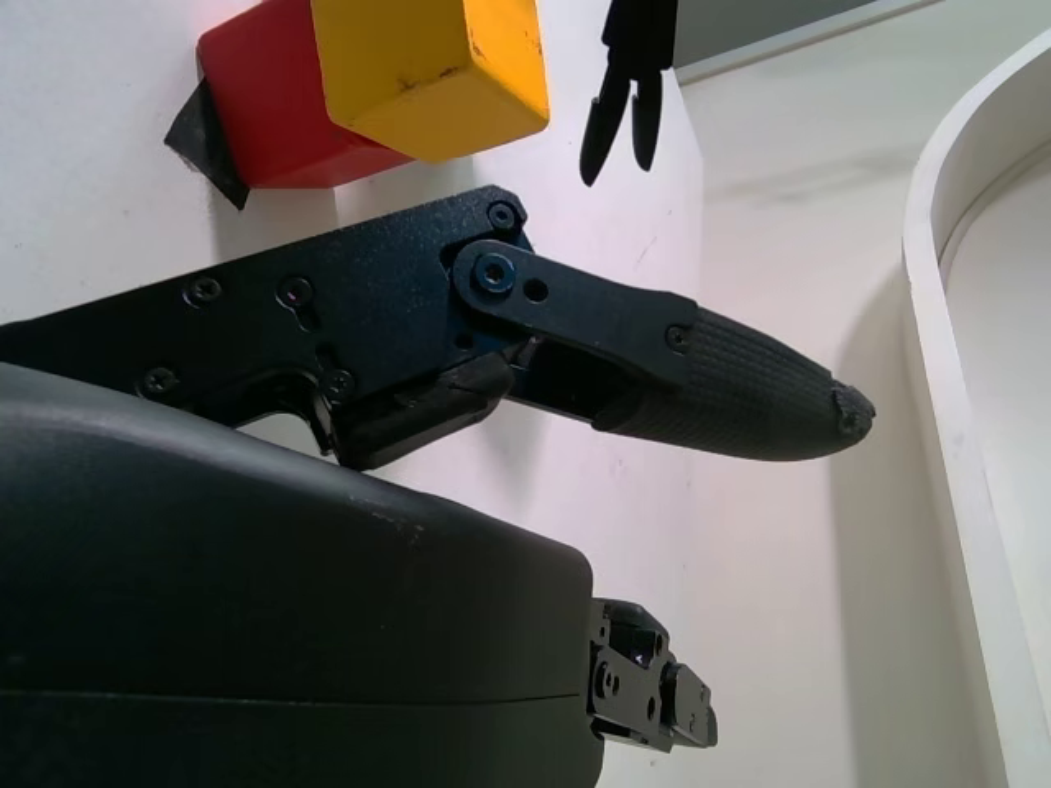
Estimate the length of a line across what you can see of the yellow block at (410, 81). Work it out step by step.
True size: about 6.2 cm
Edge pixels: (324, 81), (544, 81)
Size in the image = 544 - 324 = 220 px
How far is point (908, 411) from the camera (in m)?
0.688
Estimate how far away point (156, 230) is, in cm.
17.9
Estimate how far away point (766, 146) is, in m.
0.910
